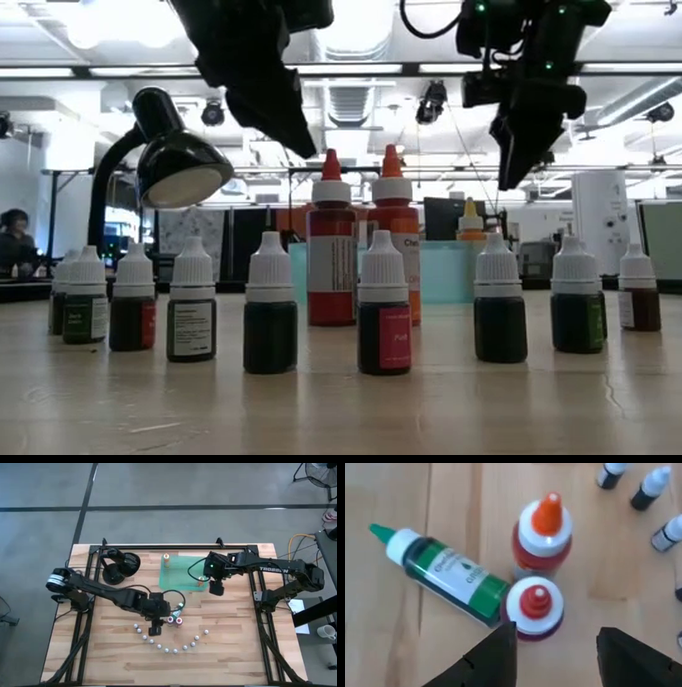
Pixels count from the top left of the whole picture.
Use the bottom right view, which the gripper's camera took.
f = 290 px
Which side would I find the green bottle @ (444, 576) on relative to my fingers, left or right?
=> Left.
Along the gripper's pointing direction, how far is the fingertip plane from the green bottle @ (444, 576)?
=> 9.1 cm.
